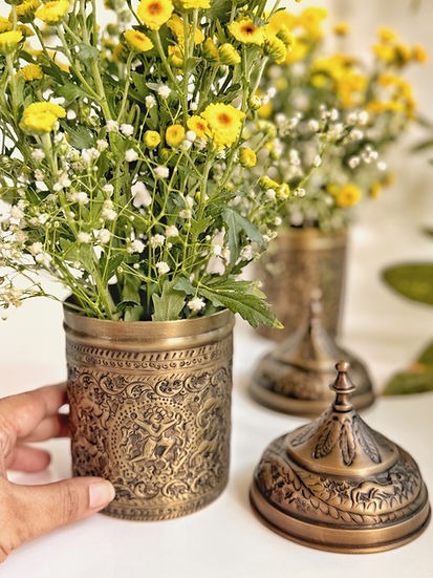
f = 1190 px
Lengthwise, the flower arrangement in vase at <328, 155> comes in at around 9.6 inches.
The distance from the camera to the green leaf at <241, 301> comes out to 24.4 inches.
From one end to the other, the yellow chrysanthemum flower at <41, 116> is roughly 0.9 inches.
Measured point to point, the yellow chrysanthemum flower at <41, 116> and the dome-shaped brass lid at <341, 484> are 9.7 inches apart.
From the image, the width of the dome-shaped brass lid at <341, 484> is estimated at 3.7 inches.
Edge to edge, the embossed brass container at <152, 410> spans 3.4 inches.
From the lens, the flower arrangement in vase at <328, 155> is about 36.9 inches away.
